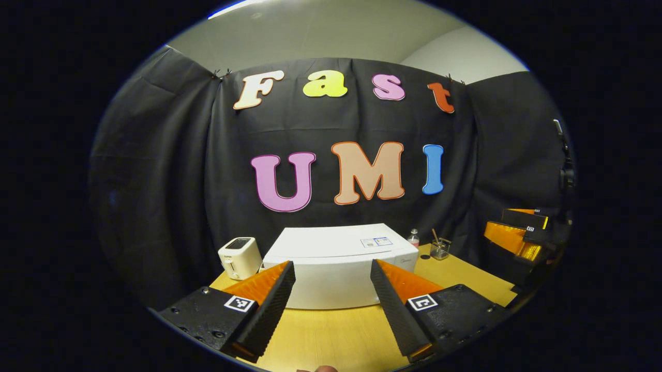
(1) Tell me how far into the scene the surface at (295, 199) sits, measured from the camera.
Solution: 749 millimeters
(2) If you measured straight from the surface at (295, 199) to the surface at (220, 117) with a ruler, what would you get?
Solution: 671 millimeters
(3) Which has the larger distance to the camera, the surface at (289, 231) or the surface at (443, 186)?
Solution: the surface at (443, 186)
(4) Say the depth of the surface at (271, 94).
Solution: 692 millimeters
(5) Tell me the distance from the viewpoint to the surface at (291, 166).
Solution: 734 millimeters
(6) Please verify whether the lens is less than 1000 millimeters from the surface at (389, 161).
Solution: yes
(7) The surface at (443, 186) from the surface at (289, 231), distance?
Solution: 820 millimeters
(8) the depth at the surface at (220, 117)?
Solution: 675 millimeters
